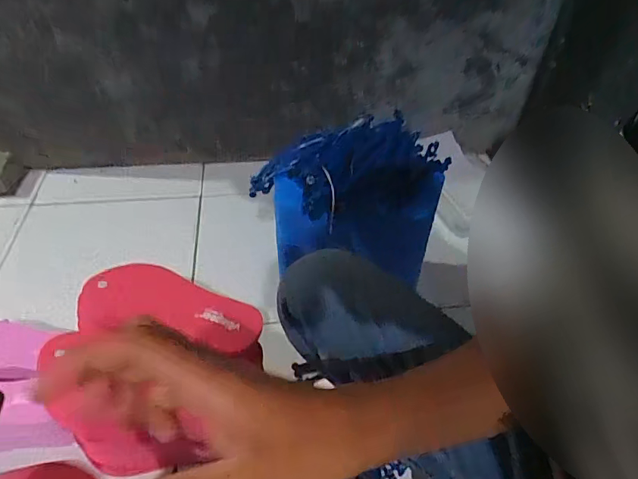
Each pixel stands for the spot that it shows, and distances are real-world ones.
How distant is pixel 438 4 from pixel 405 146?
1.656ft

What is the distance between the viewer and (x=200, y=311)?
580 millimetres

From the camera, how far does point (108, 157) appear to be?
1117mm

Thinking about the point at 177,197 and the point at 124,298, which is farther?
the point at 177,197

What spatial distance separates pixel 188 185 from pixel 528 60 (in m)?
0.859

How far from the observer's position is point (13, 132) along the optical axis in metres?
1.035

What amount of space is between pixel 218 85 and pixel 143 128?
0.218 meters

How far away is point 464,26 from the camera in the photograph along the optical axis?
3.657 feet

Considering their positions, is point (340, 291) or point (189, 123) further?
point (189, 123)

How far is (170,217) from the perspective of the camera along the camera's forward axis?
1.114m

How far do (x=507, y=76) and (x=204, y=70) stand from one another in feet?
2.325

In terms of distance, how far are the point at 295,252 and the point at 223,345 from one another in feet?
0.686

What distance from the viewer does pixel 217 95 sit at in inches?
44.89

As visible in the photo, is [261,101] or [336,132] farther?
[261,101]

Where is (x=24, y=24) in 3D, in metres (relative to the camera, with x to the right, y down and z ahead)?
(-0.613, -0.447, 0.935)

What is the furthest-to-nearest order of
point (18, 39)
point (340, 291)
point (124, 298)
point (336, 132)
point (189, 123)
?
1. point (189, 123)
2. point (18, 39)
3. point (336, 132)
4. point (124, 298)
5. point (340, 291)

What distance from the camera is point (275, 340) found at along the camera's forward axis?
81.8 cm

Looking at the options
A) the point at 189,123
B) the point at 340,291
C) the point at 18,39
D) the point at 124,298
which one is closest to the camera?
the point at 340,291

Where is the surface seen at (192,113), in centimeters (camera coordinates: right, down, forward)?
(-32.8, -32.8, 117.0)

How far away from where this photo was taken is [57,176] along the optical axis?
1.074 metres

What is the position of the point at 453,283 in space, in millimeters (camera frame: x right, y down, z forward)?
(279, 90, 933)

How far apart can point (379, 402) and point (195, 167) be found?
1.035m

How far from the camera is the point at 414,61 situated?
112.8 cm
